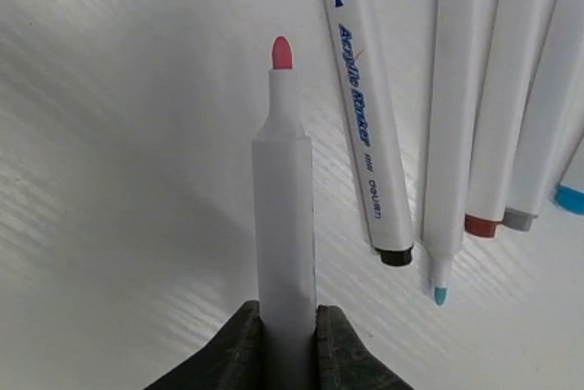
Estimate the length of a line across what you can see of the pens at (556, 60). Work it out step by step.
Actual size ~ 1.1 cm
Edge pixels: (541, 56), (579, 66)
Apparent size = sqrt((579 - 541)**2 + (66 - 56)**2) = 39 px
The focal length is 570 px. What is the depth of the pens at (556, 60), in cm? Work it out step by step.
Distance from the camera = focal length * actual size / apparent size = 570 * 1.1 / 39 = 16.1 cm
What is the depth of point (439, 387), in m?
0.206
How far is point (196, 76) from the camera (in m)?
0.148
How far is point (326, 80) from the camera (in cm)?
15.8
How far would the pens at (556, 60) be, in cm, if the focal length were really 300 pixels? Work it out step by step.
Distance from the camera = focal length * actual size / apparent size = 300 * 1.1 / 39 = 8.5 cm
